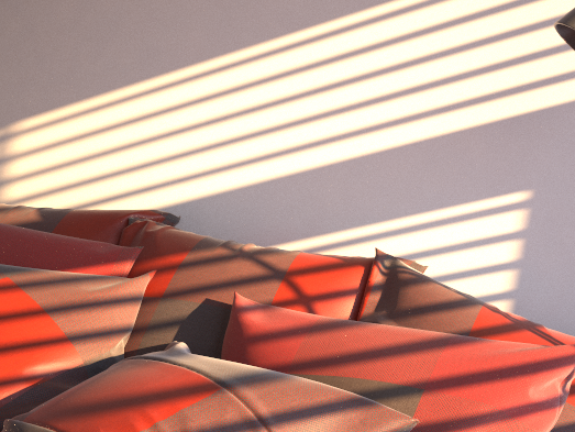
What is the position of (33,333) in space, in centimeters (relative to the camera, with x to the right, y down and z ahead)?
(-51, 24, 196)

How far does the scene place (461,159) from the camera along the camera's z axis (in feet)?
7.61

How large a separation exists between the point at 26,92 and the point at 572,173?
159 centimetres

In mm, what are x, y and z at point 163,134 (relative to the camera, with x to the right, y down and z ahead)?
(-342, -223, 2676)

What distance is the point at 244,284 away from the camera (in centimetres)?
216

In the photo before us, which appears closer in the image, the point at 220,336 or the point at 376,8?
the point at 220,336

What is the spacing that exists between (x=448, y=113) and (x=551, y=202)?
1.07 ft

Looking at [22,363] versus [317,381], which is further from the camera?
[22,363]

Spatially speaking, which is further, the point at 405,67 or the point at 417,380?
the point at 405,67

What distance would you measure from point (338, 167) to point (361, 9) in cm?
40

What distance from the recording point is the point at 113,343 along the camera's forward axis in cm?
203

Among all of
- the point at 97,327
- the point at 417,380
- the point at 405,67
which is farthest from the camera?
the point at 405,67

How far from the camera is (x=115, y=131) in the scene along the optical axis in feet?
9.00

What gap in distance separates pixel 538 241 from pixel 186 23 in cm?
111

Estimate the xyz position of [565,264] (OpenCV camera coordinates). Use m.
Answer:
(0.63, 0.11, 2.21)

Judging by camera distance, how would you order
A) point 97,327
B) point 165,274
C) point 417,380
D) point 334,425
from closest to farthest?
point 334,425, point 417,380, point 97,327, point 165,274

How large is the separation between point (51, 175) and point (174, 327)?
0.91 meters

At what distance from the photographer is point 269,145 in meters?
2.54

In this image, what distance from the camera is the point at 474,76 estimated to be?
2.31 m

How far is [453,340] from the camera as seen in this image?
1.78 meters

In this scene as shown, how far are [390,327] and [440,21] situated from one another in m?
0.86

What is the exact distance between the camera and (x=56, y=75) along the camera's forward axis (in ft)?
9.32

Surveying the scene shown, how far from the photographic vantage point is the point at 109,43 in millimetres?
2766
